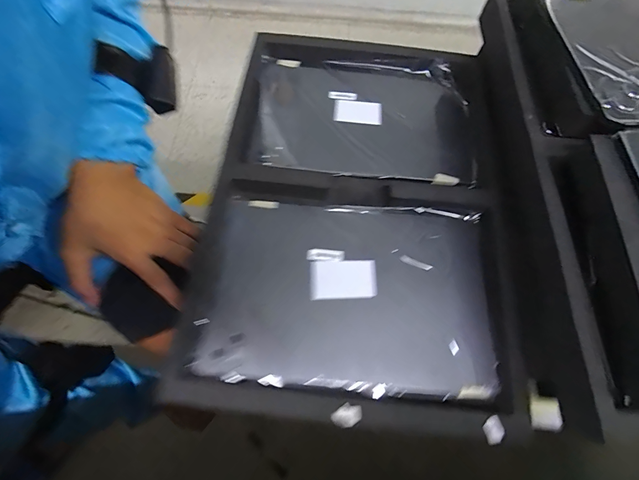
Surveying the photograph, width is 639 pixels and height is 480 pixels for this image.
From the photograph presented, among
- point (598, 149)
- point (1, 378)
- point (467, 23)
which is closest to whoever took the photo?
point (598, 149)

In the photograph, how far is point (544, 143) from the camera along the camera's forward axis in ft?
0.900

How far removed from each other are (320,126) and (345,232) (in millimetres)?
137

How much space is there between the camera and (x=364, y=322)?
0.956ft

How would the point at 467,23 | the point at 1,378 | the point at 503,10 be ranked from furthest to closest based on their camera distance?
the point at 467,23, the point at 503,10, the point at 1,378

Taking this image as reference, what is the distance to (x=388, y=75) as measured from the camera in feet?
1.397

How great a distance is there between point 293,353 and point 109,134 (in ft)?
0.912

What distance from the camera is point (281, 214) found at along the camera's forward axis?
33.1 centimetres

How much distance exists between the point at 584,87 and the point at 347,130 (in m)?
0.217

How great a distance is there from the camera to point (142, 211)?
0.339 metres

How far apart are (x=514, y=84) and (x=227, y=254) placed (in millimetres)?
312

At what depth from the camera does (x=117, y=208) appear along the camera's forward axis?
0.328m

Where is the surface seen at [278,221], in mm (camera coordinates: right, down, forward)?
(-42, -19, 329)

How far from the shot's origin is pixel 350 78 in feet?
1.355

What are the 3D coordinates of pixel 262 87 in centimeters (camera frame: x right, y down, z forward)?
(-6.8, -18.0, 38.0)

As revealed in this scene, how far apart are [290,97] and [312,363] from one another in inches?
11.74

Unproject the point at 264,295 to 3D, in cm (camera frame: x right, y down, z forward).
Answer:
(-5.1, 5.1, 30.0)

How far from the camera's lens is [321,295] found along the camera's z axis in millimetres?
299

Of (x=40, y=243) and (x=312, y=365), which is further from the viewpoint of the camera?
(x=40, y=243)

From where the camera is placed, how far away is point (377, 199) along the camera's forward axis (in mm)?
342

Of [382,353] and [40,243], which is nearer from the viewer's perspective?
[382,353]

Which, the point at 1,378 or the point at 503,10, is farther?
the point at 503,10

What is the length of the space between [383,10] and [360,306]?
1446 millimetres
